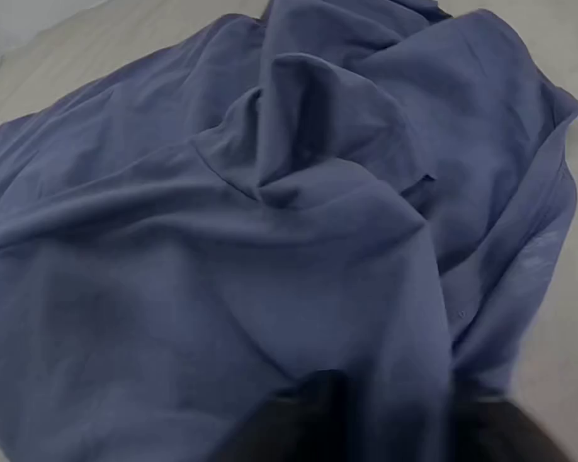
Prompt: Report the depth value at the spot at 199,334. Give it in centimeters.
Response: Estimated at 13.6 centimeters.

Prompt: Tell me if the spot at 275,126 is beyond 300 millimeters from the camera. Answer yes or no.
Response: no

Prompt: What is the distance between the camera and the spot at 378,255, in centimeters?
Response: Maybe 11.9 centimeters.

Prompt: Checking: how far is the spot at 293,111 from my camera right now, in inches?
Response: 6.1 inches from the camera.

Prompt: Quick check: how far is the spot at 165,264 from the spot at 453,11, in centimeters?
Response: Somewhere around 27.3 centimeters.

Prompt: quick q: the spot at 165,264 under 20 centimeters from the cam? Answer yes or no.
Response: yes

